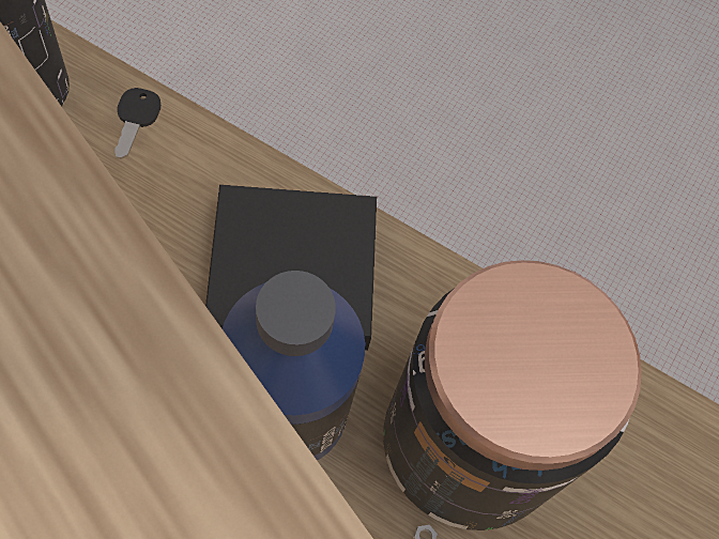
- Depth estimate for the bottle seen at (302, 352), please.
- Approximately 372 millimeters
- what's the real distance the key seen at (135, 117) to the bottle seen at (302, 352)
- Approximately 238 millimeters
- Please tell me the depth of the box seen at (292, 241) as seen from the camera.
- Approximately 509 millimeters
- Camera-to-point (622, 289) range?
- Approximately 1575 millimeters
